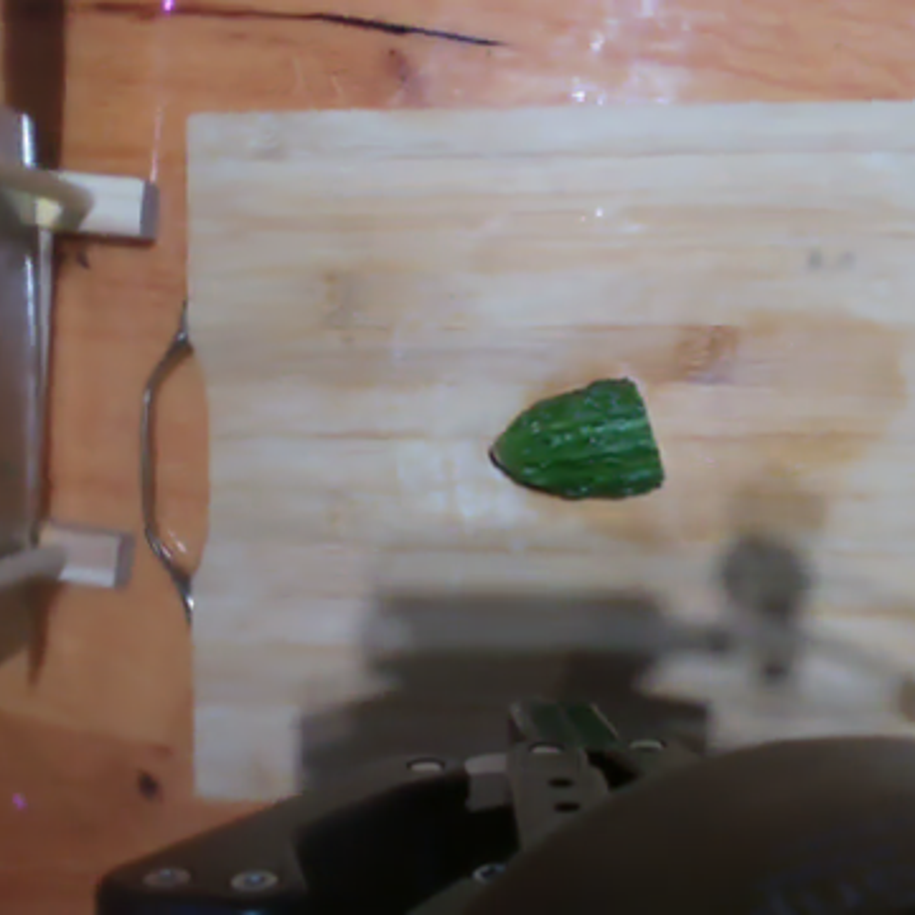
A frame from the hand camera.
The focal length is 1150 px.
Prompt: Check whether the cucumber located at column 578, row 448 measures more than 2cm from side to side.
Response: Yep.

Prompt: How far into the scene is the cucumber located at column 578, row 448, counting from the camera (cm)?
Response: About 35.9cm.

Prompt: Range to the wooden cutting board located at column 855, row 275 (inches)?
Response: About 14.9in.

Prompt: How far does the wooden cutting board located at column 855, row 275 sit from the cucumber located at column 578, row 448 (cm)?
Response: About 11.1cm.

